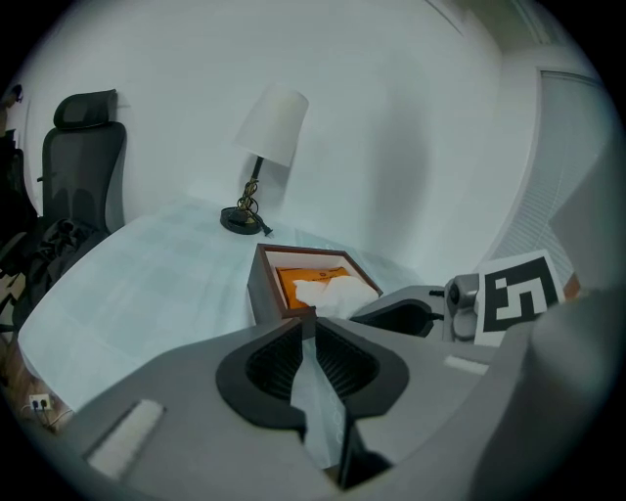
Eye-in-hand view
[INFO] pixel <379, 314> camera distance: 15 cm.
[INFO] pixel <429, 223> depth (from camera): 64 cm.
[INFO] pixel <333, 183> observed depth: 50 cm.
[INFO] lens-to-pixel <214, 195> distance: 45 cm.
[INFO] pixel <205, 208> camera distance: 40 cm.
[INFO] lens-to-pixel <421, 182> distance: 52 cm.
[INFO] pixel <314, 302> depth estimate: 17 cm.
[INFO] dist pixel <379, 314> to pixel <205, 208>: 52 cm.
